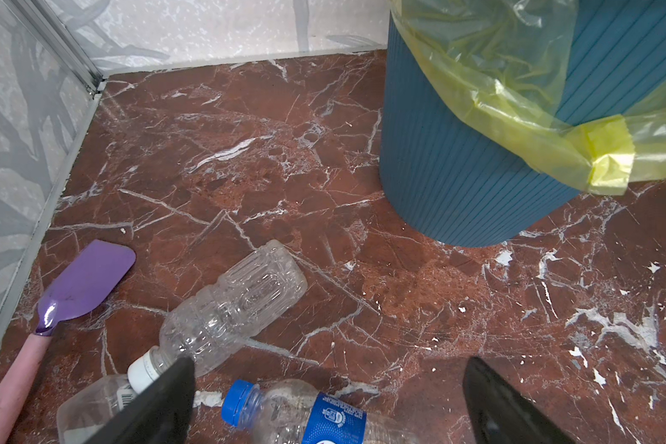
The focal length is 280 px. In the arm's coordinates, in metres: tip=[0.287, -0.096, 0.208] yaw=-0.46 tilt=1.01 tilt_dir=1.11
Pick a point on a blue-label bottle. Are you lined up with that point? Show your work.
Blue-label bottle: pixel (332, 431)
Spot straight below the gripper: (330, 387)
Offset right in the picture ≈ 0.001 m
Offset up in the picture ≈ -0.027 m
Picture right, in the arm's axes = (cos(yaw), sin(yaw)) = (cos(-0.46), sin(-0.46)) = (0.896, -0.444)
Picture up, in the arm's axes = (-sin(yaw), cos(yaw)) = (0.444, 0.896)
Move = offset right · picture right + offset up · picture up = 0.001 · (0.896, -0.444) + (-0.027) · (0.444, 0.896) = (-0.011, -0.025) m
Goal = tip + move = (0.287, -0.096) + (-0.011, -0.025) = (0.276, -0.121) m
Distance to move = √((-0.011)² + (-0.025)²) = 0.027 m
Lined up (within 0.02 m)? 0.027 ≥ 0.02, so no
